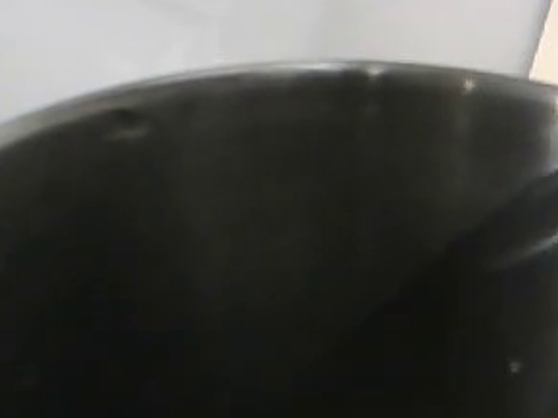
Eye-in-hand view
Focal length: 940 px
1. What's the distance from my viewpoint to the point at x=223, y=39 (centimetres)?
Approx. 47.0 centimetres.
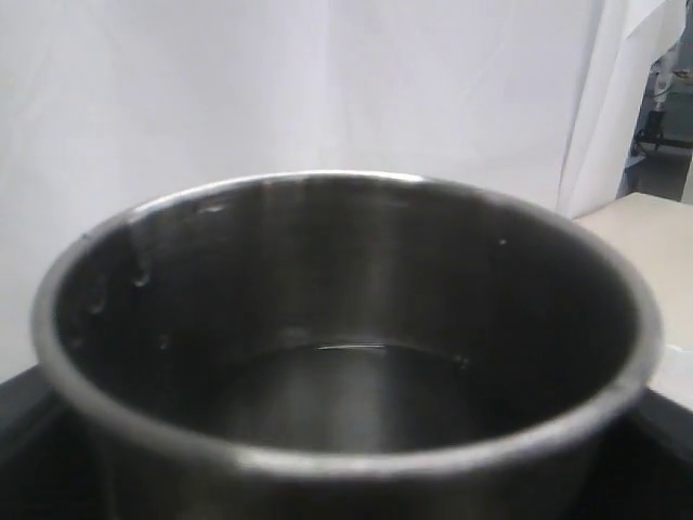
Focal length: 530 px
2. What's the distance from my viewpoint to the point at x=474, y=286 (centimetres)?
Approx. 12.8 centimetres.
